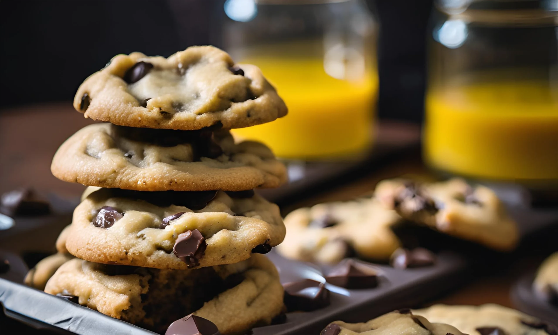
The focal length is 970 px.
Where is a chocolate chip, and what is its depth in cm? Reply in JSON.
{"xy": [353, 275], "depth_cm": 35.3}
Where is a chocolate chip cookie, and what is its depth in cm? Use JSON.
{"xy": [164, 160], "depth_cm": 30.8}
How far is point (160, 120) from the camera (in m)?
0.303
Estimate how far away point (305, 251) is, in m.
0.408
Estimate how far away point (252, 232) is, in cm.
30.3
